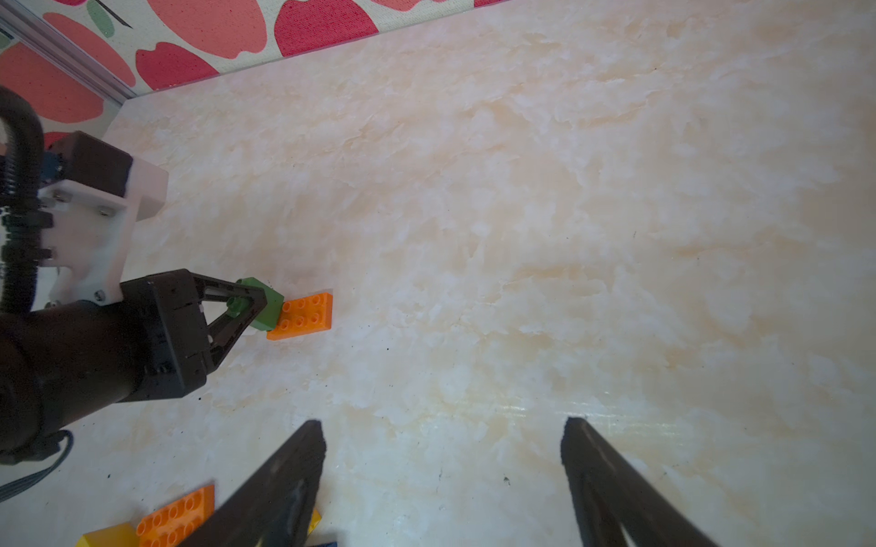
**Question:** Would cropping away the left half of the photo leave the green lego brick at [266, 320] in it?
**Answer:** no

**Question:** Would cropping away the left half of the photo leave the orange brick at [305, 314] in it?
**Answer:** no

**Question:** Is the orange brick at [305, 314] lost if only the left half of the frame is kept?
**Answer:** no

